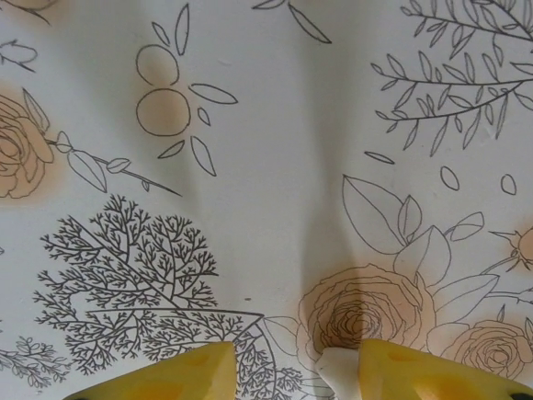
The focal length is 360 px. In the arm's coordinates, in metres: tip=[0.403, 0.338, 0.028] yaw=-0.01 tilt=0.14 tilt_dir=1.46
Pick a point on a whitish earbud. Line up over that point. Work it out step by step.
Whitish earbud: at (337, 367)
Going straight down, the gripper lands at: (297, 330)
Offset right in the picture ≈ 0.012 m
Offset up in the picture ≈ -0.013 m
Picture right, in the arm's axes = (cos(yaw), sin(yaw)) = (cos(-0.01), sin(-0.01)) = (1.000, -0.010)
Picture up, in the arm's axes = (-sin(yaw), cos(yaw)) = (0.010, 1.000)
Move = offset right × picture right + offset up × picture up = 0.012 × (1.000, -0.010) + (-0.013) × (0.010, 1.000) = (0.012, -0.013) m
Goal = tip + move = (0.403, 0.338) + (0.012, -0.013) = (0.415, 0.325) m
Distance to move = √(0.012² + (-0.013)²) = 0.018 m
Lined up before the move (within 0.02 m)? 0.018 < 0.02, so yes
